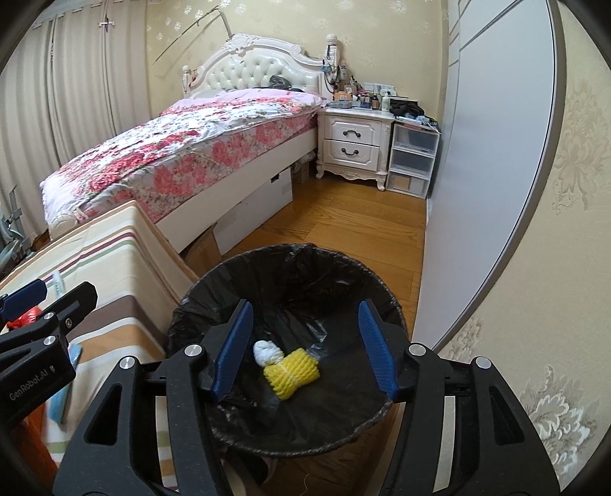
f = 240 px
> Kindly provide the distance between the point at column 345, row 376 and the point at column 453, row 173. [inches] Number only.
33.3
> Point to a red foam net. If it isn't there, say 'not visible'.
not visible
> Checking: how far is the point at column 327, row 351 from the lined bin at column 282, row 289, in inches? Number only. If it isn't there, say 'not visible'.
4.6
